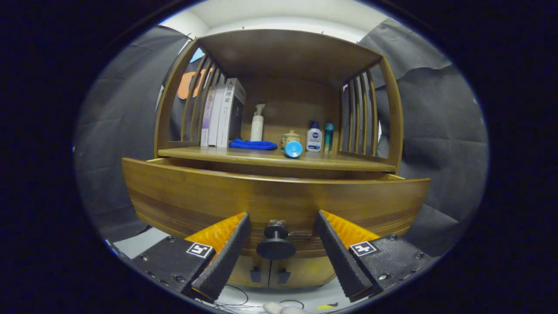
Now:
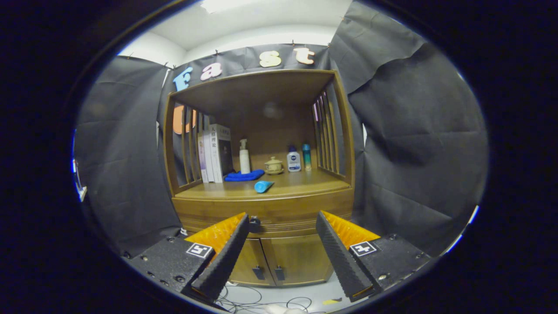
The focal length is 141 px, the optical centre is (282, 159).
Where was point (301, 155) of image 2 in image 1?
[323, 135]
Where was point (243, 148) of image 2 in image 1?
[258, 114]
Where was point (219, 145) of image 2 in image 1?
[233, 103]
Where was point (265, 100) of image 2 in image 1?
[297, 68]
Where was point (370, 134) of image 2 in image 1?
[386, 132]
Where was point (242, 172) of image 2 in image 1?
[252, 140]
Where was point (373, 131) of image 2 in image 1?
[391, 129]
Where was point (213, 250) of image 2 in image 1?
on the gripper
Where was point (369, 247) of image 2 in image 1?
on the gripper
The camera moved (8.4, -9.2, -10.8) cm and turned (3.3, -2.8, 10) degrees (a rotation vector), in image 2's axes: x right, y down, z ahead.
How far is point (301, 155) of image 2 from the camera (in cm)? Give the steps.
Match in image 1: (323, 135)
Lens distortion: small
Corrected for the turn = (323, 135) rotated by (-3.3, 2.8, -10) degrees = (326, 136)
Disparity in x = 326 − 301 = 25 px
Pixels from centre = 326 − 282 = 44 px
Depth = (focal length × move right − pixels from centre × move ahead) ÷ disparity = (141 × 8.4 − 44 × (-10.8)) ÷ 25 = (1184.4 − (-475.2)) ÷ 25 = 1659.6 ÷ 25 = 66.4 cm
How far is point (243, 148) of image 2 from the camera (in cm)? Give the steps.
Match in image 1: (258, 114)
Lens distortion: too large to triangulate
Depth ≈ 63.4 cm
